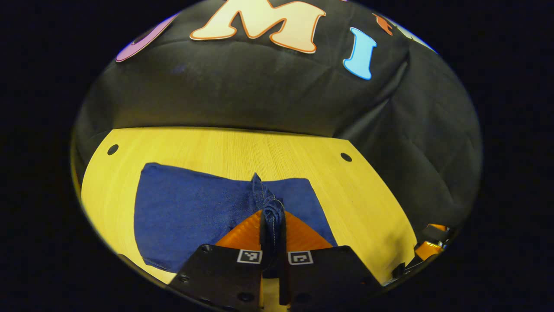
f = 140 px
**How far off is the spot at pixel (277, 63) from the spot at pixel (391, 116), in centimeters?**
62.2

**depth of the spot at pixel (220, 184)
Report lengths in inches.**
10.0

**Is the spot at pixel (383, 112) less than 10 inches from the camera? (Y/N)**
N.

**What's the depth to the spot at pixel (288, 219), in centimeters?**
12.2

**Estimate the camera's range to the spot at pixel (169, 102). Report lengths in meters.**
0.276

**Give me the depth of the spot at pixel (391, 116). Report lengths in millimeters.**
498

